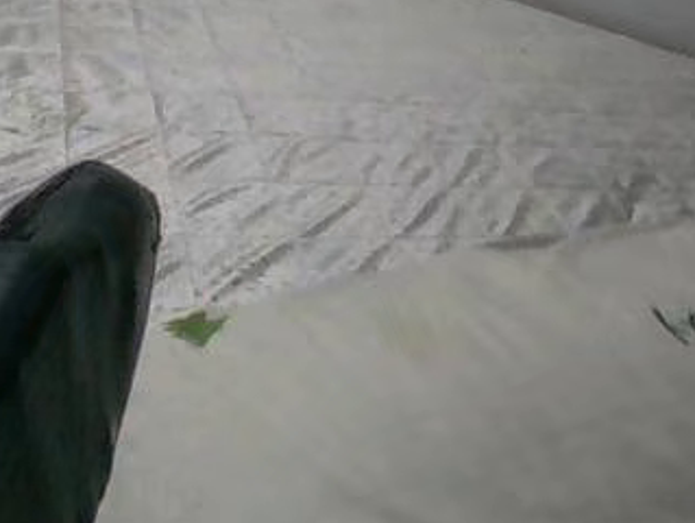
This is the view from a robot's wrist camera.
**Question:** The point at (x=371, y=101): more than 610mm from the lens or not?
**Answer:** yes

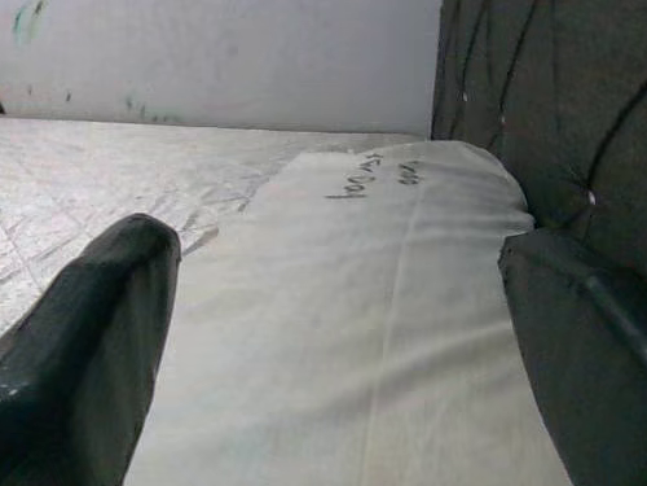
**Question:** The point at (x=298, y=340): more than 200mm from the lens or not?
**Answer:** yes

